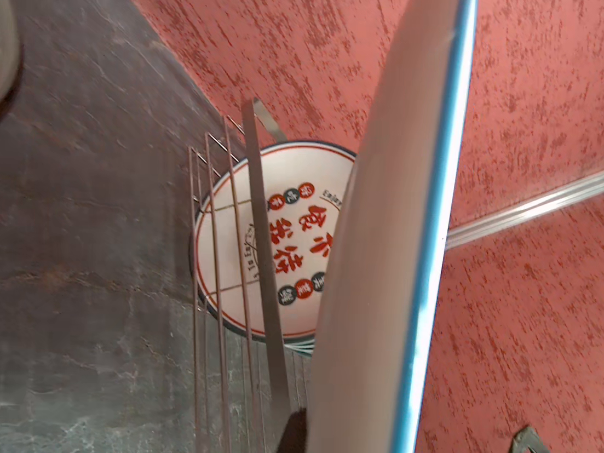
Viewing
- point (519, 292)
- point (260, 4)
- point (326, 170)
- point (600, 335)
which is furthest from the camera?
point (519, 292)

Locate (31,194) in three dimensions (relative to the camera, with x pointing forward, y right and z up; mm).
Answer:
(254, -174, 20)

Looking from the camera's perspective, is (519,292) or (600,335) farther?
(519,292)

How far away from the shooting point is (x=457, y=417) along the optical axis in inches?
30.84

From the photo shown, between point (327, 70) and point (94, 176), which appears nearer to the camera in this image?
point (94, 176)

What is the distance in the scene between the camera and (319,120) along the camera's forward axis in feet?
2.108

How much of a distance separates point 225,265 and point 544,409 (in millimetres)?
741

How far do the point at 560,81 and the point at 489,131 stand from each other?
0.137m

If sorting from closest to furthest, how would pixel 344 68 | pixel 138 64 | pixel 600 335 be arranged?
pixel 138 64, pixel 344 68, pixel 600 335

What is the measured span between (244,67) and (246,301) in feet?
1.193

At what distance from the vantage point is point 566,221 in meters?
0.866

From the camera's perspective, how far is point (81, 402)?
0.239 m

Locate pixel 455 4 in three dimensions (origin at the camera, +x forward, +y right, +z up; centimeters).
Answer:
(7.4, 3.2, 4.3)

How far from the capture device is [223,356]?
366mm

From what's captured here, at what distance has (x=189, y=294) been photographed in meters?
0.369

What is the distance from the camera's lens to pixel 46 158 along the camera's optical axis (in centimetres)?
27.3

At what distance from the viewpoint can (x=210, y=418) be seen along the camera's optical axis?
1.111 feet

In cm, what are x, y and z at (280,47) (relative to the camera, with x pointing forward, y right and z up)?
(53.8, -2.9, 24.4)

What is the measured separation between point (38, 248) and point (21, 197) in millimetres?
33

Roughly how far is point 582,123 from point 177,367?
83.6 centimetres

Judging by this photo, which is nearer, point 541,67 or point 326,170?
point 326,170

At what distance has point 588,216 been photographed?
849 millimetres

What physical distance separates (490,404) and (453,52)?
0.880 metres
